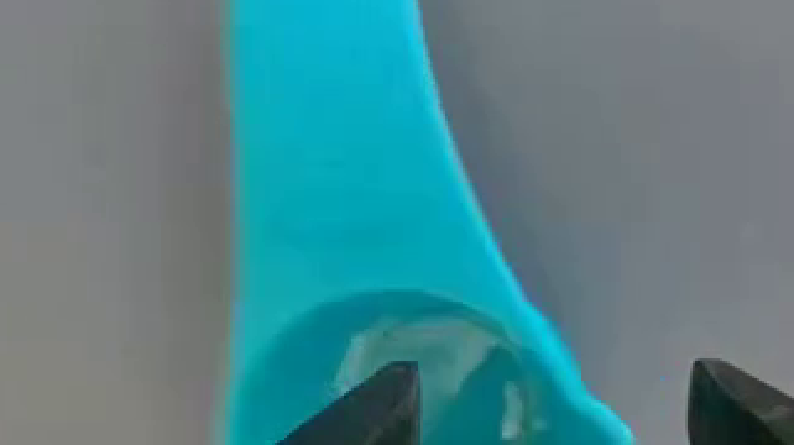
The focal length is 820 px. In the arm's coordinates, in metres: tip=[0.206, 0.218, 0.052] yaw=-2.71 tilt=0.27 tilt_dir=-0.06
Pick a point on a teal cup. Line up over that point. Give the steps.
Teal cup: at (285, 362)
Spot straight below the gripper: (614, 294)
Gap right in the image ≈ -0.053 m
Gap up in the image ≈ -0.006 m
Image right, in the arm's axes = (cos(yaw), sin(yaw)) = (cos(-2.71), sin(-2.71)) = (-0.908, -0.418)
Image up, in the arm's axes = (-sin(yaw), cos(yaw)) = (0.418, -0.908)
Move = gap right × image right + gap up × image up = -0.053 × (-0.908, -0.418) + (-0.006) × (0.418, -0.908) = (0.046, 0.028) m
New position = tip + move = (0.206, 0.218) + (0.046, 0.028) = (0.252, 0.246) m
Distance to move = √(0.046² + 0.028²) = 0.054 m
Lined up before moving (within 0.02 m)? 0.054 ≥ 0.02, so no
